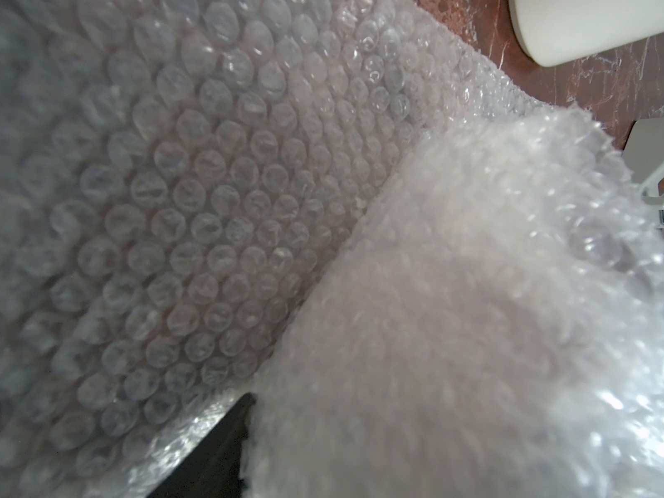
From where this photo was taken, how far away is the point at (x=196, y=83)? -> The estimated depth of the point at (x=196, y=83) from the camera is 8.3 cm.
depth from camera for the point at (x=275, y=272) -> The distance from the camera to the point at (x=275, y=272) is 10.8 cm.
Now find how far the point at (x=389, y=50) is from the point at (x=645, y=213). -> The distance from the point at (x=645, y=213) to the point at (x=389, y=50) is 9.6 cm.
